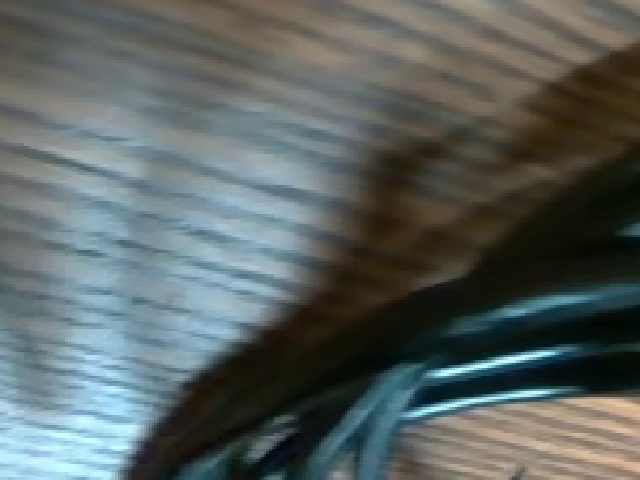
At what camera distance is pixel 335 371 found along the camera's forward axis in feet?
0.32

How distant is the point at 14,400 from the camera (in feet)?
0.34

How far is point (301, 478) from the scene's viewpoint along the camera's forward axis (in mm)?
104

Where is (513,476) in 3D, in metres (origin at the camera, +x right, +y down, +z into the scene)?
(0.027, 0.033, 0.122)

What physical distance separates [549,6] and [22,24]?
50mm

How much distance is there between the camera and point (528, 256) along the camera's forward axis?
0.09 metres

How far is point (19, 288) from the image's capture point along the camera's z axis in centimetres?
9.3

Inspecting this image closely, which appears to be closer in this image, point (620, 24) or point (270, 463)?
point (620, 24)

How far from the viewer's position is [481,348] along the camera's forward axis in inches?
3.58

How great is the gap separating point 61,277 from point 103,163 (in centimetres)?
1.5

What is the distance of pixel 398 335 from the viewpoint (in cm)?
9.3

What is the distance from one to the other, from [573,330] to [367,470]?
0.03 metres

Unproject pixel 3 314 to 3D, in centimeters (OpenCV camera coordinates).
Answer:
(-3.6, 0.8, 9.5)

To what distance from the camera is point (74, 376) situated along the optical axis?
0.331ft

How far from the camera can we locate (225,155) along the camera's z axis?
8.7cm

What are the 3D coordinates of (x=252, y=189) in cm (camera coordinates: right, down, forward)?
(-0.7, -0.5, 8.9)

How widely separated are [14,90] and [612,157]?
0.06 metres

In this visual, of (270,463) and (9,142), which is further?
(270,463)

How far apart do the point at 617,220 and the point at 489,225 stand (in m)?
0.01

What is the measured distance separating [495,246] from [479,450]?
3.4 cm
